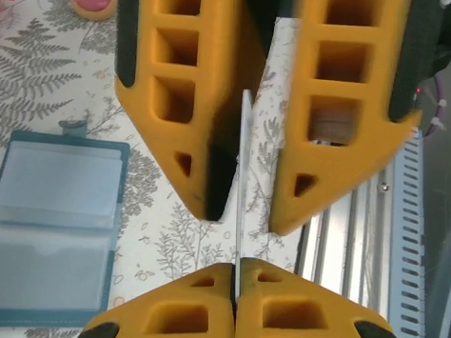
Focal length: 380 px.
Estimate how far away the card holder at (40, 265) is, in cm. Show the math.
True size ~ 15.5 cm
Opposite edges: (26, 324), (54, 135)
Size in the image = sqrt((54 - 26)**2 + (324 - 135)**2) = 191 px
Depth = focal length * true size / size in the image = 380 * 15.5 / 191 = 30.8 cm
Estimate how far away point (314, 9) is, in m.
0.073
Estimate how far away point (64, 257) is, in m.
0.295
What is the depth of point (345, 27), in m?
0.072
